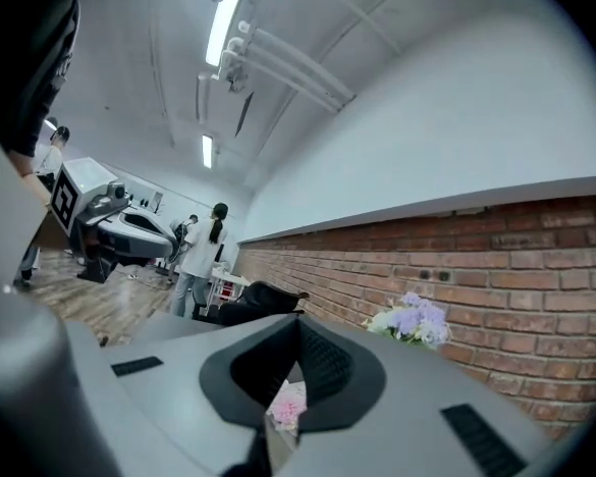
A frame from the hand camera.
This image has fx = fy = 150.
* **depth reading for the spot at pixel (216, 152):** 287.7 cm
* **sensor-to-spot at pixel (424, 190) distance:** 44.4 cm
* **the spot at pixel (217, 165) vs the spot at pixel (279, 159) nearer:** the spot at pixel (279, 159)
